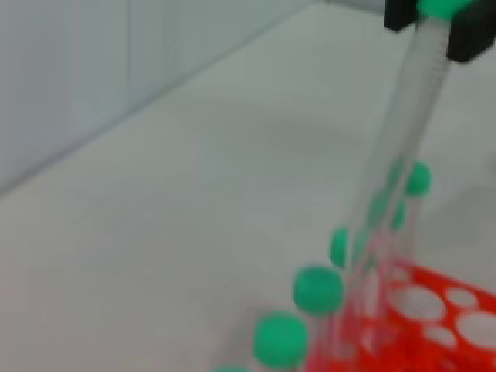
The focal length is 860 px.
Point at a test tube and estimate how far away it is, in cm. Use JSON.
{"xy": [282, 334], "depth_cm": 33.2}
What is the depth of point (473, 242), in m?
0.60
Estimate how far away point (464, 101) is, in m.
0.81
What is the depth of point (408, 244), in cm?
45.7
